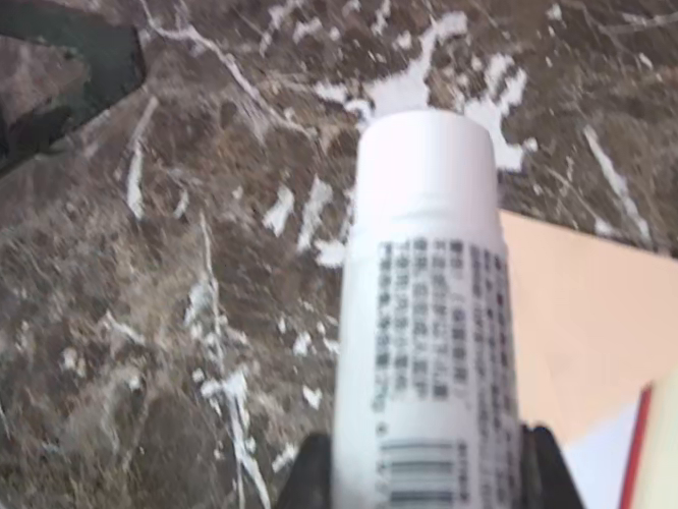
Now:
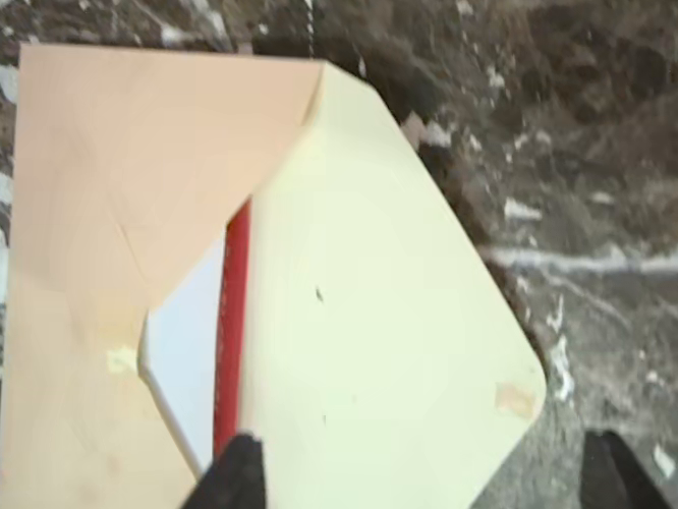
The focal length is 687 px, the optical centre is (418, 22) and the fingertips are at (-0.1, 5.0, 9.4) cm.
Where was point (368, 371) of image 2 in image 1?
out of view
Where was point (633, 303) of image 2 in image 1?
out of view
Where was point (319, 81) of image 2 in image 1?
out of view
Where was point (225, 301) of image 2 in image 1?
[630, 461]
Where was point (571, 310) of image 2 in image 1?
out of view
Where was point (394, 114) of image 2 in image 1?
out of view
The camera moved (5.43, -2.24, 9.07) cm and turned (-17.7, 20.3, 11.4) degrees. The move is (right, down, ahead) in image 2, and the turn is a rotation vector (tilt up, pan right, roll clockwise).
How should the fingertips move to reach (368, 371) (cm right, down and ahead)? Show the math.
In image 1: out of view, so can't triangulate
Estimated depth ≈ 19.8 cm
Right of the camera ≈ -1.4 cm
Down from the camera ≈ 9.4 cm
Offset = (right, down, depth) − fingertips = (-1.4, 9.4, 19.8) − (-0.1, 5.0, 9.4) = (-1.3, 4.4, 10.4) cm
If I closed now, would that point be between the fingertips? no
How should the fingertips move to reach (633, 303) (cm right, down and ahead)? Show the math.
In image 1: out of view, so can't triangulate
Estimated depth ≈ 18.4 cm
Right of the camera ≈ 5.8 cm
Down from the camera ≈ 7.1 cm
Offset = (right, down, depth) − fingertips = (5.8, 7.1, 18.4) − (-0.1, 5.0, 9.4) = (5.9, 2.1, 9.0) cm
If I closed now, would that point be between the fingertips? no
